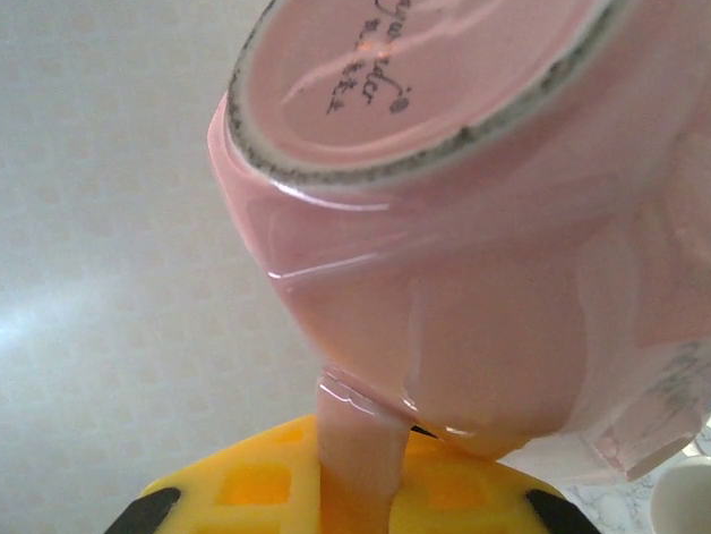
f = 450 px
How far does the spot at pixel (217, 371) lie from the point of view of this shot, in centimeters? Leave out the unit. 59.4
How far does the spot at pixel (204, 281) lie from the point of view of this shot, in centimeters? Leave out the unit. 57.9
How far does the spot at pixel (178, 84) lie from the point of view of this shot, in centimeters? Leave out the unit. 55.1
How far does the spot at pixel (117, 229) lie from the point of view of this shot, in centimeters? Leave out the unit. 56.0
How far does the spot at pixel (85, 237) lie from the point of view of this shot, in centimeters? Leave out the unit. 55.7
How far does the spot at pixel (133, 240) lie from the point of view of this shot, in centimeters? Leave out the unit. 56.4
